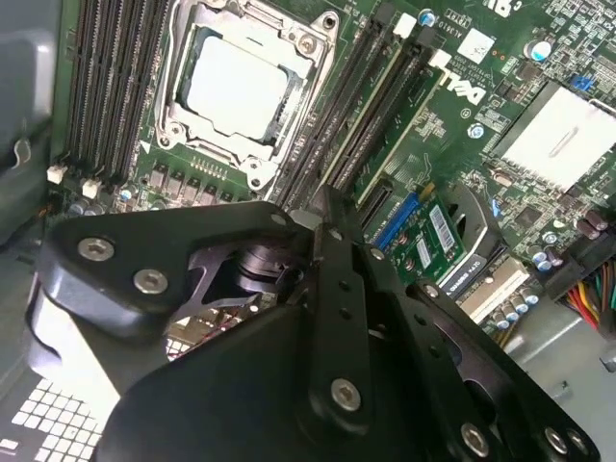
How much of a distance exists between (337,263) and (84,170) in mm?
185

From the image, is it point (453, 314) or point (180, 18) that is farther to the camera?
point (180, 18)

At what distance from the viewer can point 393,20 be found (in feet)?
0.52

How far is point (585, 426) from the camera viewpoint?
0.672 feet

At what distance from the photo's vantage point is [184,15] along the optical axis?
17.6 cm

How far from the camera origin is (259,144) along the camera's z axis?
0.677 ft

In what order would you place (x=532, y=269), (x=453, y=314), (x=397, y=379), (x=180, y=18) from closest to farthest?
(x=397, y=379), (x=453, y=314), (x=180, y=18), (x=532, y=269)

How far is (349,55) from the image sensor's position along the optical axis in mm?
183

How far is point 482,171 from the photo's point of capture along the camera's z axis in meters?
0.21

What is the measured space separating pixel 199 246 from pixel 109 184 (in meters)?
0.16

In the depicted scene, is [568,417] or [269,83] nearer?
[568,417]

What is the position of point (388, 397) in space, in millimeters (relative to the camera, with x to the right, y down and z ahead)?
(17, 34, 77)

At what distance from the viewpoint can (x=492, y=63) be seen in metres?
0.18

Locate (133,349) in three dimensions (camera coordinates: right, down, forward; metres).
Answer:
(-0.033, 0.023, 0.071)

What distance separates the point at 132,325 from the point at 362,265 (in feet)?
0.25

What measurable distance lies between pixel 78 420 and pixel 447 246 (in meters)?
0.21

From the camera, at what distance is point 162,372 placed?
0.206 feet
